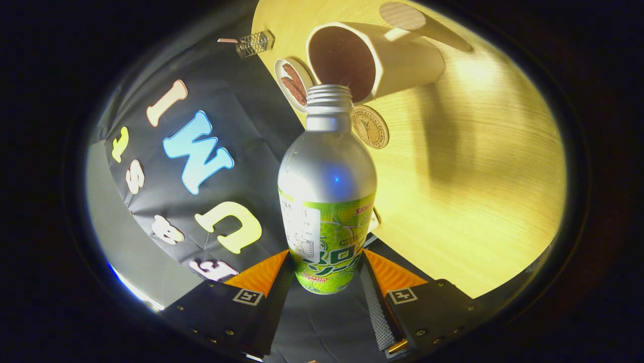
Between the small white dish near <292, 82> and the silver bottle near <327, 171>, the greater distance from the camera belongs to the small white dish.
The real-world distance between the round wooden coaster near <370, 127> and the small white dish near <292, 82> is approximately 283 mm.
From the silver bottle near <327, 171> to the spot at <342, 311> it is 1036 mm.
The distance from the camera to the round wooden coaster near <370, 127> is 277 mm.
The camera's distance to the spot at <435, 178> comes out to 225 mm.
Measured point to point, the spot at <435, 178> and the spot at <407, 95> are 152 mm apart.
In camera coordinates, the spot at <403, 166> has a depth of 279 mm.
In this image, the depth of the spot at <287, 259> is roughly 131 mm.
